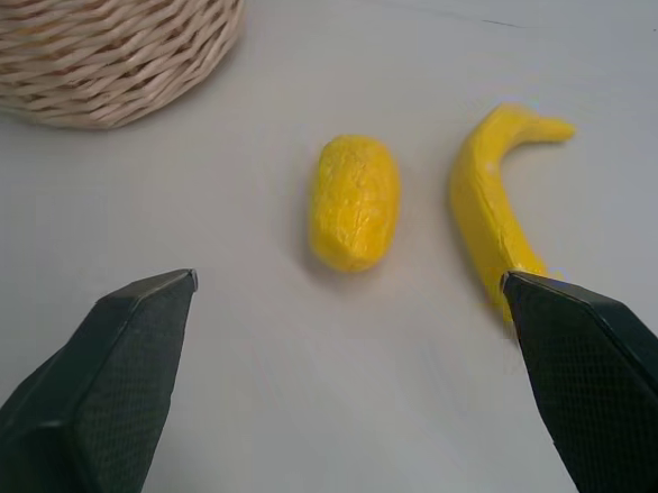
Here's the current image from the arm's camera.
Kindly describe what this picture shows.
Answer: The picture shows a banana-shaped object and a rounded yellow object on a pale surface, with a woven basket partly visible at the upper left and two dark gripper fingers in the foreground.
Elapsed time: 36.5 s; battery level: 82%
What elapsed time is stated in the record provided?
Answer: The stated elapsed time is 36.5 s.
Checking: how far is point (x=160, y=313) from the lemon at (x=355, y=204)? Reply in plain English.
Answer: Point (x=160, y=313) and the lemon at (x=355, y=204) are 13.9 cm apart.
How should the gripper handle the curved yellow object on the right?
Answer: It should grasp the object gently around the middle of its curve, across its narrow width.
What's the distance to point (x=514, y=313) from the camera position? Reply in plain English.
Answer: The range from the camera to point (x=514, y=313) is 9.9 cm.
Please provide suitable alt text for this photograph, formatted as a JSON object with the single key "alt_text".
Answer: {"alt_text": "Two yellow imitation fruits on a pale surface, with part of a woven basket at the upper left and dark gripper fingers at the lower edges."}
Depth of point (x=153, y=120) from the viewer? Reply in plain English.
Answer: From the viewpoint of this photo, point (x=153, y=120) is 27.7 cm away.
